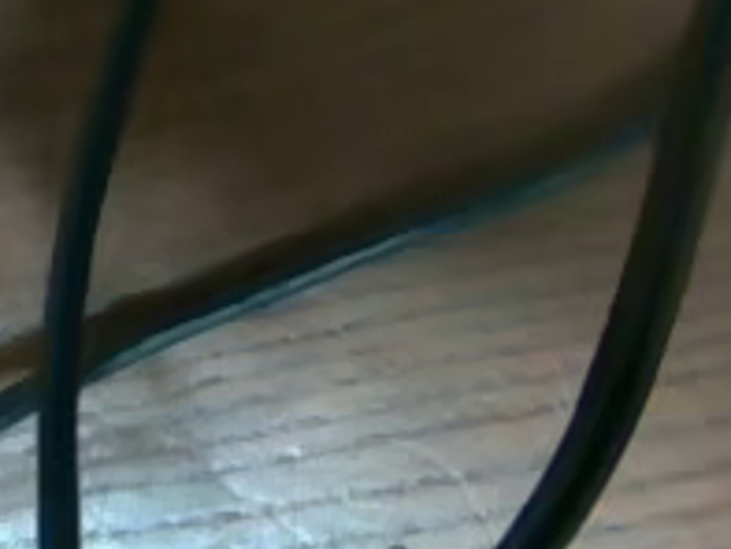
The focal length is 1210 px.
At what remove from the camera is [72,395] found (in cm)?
15.4

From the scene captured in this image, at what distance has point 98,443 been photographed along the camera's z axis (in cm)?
15.5

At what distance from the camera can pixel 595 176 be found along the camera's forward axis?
158 mm

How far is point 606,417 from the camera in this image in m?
0.161

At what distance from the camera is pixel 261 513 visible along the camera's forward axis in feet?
0.520

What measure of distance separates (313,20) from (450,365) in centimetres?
4.6

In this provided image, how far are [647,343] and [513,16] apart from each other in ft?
0.141

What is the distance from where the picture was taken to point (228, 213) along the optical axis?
0.504 feet

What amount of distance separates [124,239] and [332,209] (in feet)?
0.086

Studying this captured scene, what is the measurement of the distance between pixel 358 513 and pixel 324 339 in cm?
2.3

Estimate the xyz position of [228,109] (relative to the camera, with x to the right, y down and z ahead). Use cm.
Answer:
(-1.7, -2.1, 15.2)

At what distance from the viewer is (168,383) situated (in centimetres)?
15.5

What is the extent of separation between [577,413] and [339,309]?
0.032 meters

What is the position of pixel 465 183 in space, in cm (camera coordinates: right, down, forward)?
(1.1, -1.1, 15.7)

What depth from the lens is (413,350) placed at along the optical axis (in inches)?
6.24

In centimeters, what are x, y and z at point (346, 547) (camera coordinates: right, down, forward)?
(-0.3, 3.5, 16.0)

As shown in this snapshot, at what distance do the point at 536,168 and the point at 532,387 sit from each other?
27 mm

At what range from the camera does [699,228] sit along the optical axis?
0.527 ft
